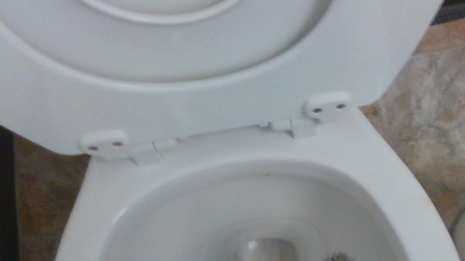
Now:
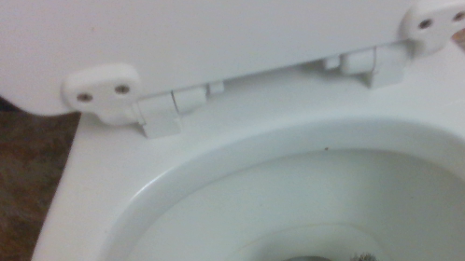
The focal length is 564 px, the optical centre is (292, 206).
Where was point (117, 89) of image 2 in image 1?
[114, 144]
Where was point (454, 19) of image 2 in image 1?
[337, 107]
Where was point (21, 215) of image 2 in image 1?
[58, 182]
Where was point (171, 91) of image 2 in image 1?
[152, 142]
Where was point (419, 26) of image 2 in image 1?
[314, 111]
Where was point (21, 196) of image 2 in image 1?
[57, 166]
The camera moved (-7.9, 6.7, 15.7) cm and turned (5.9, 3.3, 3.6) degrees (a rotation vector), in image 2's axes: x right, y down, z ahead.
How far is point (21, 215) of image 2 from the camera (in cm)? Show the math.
In image 1: (58, 182)
Lens distortion: small
Corrected for the turn = (58, 182) rotated by (-5.9, -3.3, -3.6) degrees = (19, 256)
Parallax in y = 256 - 215 = 41 px
Pixels from centre = 256 - 206 = 50 px
Depth = (focal length * move down - pixels from centre * move ahead) / parallax = (564 * 6.7 - 50 * 15.7) / 41 = (3778.8 - 785) / 41 = 2993.8 / 41 = 73.0 cm
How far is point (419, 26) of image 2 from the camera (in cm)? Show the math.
In image 1: (314, 111)
Lens distortion: small
Corrected for the turn = (314, 111) rotated by (-5.9, -3.3, -3.6) degrees = (277, 170)
Parallax in y = 170 - 26 = 144 px
Pixels from centre = 170 - 206 = -36 px
Depth = (focal length * move down - pixels from centre * move ahead) / parallax = (564 * 6.7 - (-36) * 15.7) / 144 = (3778.8 - (-565.2)) / 144 = 4344 / 144 = 30.2 cm
